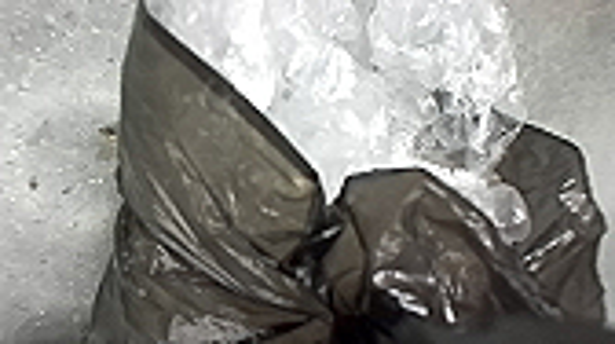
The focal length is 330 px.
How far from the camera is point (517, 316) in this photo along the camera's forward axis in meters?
0.110

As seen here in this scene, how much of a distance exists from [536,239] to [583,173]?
0.043 metres

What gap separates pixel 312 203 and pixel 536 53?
706 millimetres

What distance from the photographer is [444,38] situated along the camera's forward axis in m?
0.174

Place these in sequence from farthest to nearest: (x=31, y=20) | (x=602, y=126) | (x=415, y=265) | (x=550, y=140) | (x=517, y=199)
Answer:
(x=602, y=126), (x=31, y=20), (x=550, y=140), (x=517, y=199), (x=415, y=265)

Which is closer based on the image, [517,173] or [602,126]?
[517,173]

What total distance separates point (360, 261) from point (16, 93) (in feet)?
1.102

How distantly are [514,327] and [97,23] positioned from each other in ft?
1.246

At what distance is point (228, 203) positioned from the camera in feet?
0.381

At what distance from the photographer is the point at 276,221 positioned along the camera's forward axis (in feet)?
0.381

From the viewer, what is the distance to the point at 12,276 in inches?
12.03

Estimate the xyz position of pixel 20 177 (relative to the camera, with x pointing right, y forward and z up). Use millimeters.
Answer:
(-257, 297, -5)

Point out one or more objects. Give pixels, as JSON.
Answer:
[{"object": "trash bag", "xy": [221, 173]}]

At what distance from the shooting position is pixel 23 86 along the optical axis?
11.37 inches

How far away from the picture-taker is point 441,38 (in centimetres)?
17.4

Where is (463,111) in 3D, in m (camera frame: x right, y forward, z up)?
(0.084, 0.179, 0.033)

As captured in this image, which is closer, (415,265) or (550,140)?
(415,265)

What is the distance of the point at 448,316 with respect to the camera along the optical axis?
0.115 meters
